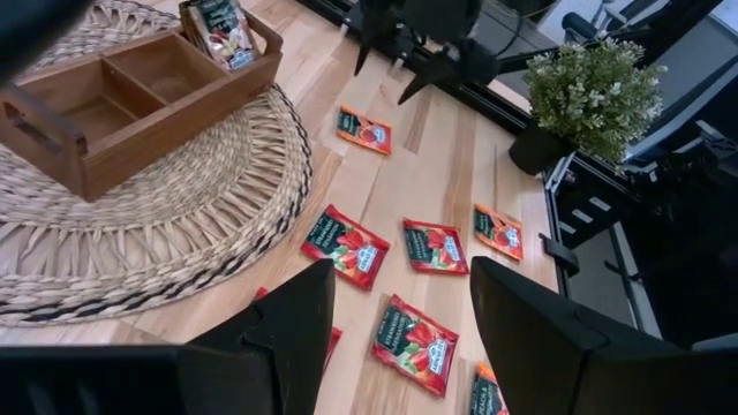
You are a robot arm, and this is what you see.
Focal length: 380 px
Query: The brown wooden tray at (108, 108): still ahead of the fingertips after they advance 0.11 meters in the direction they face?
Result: yep
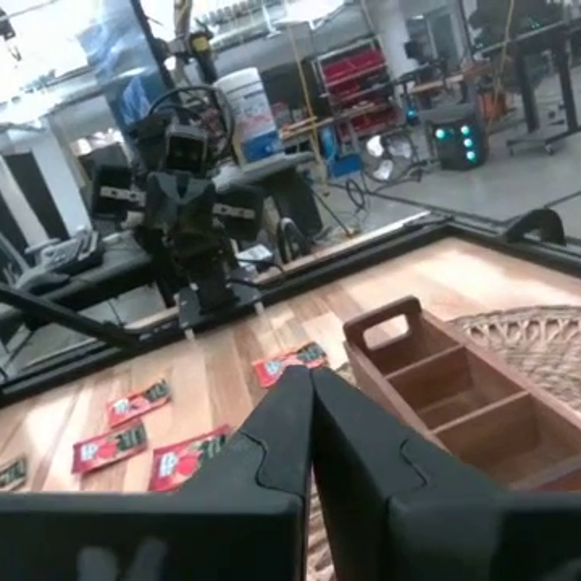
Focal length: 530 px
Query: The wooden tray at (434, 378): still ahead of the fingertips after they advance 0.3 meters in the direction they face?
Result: nope
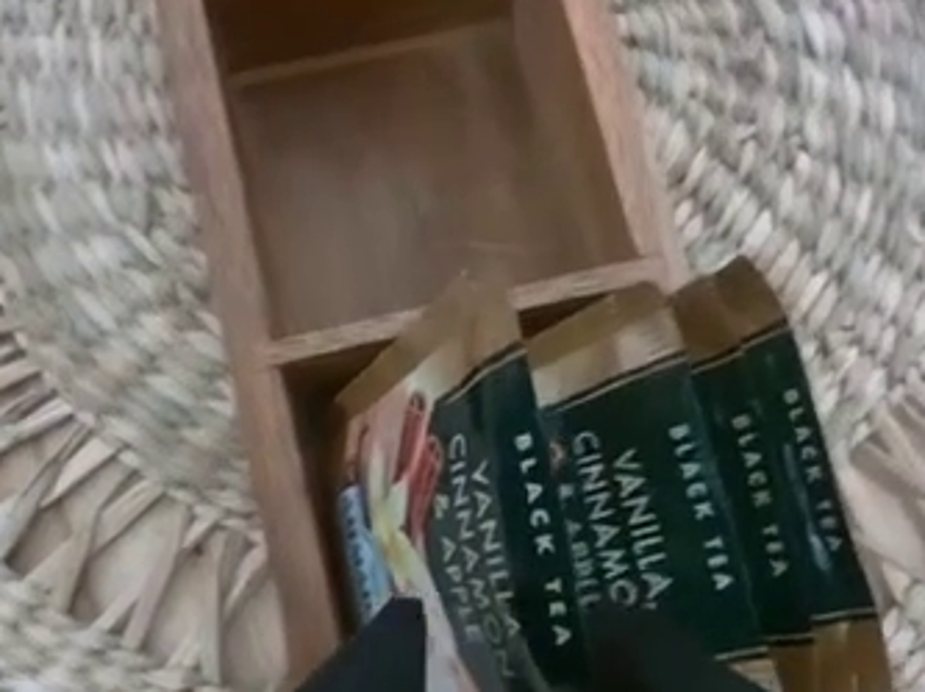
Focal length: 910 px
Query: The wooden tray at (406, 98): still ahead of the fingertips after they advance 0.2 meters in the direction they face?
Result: nope
